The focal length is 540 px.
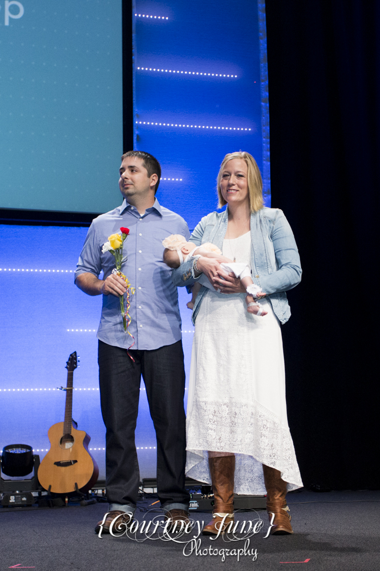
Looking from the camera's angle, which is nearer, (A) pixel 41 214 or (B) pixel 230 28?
(A) pixel 41 214

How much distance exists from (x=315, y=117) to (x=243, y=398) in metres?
2.64

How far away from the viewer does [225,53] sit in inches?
169

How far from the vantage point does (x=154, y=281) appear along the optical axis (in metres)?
2.64

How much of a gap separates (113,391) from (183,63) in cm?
280

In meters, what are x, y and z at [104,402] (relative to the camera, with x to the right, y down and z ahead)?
(-0.40, 0.54, 2.53)

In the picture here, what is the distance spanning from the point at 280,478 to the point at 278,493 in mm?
61

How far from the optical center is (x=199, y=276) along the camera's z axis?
2.38 metres

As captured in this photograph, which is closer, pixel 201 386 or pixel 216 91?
pixel 201 386

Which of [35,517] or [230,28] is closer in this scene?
[35,517]

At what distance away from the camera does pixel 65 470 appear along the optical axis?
10.9ft

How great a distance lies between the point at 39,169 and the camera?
12.1 feet

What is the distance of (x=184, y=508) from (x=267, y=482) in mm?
445

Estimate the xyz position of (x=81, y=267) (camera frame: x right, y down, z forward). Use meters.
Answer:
(-0.55, -0.09, 2.76)

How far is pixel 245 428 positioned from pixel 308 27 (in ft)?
10.8

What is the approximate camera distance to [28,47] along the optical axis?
147 inches

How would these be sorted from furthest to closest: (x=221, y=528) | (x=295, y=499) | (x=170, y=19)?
1. (x=170, y=19)
2. (x=295, y=499)
3. (x=221, y=528)

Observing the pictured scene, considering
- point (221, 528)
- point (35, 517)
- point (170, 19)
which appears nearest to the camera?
point (221, 528)

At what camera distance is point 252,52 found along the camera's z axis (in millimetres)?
4312

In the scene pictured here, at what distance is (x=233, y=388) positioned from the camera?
7.30ft

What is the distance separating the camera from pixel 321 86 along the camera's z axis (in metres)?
4.09

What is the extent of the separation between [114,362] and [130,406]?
217mm

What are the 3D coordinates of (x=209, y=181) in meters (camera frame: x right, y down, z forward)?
(0.15, -0.78, 4.10)
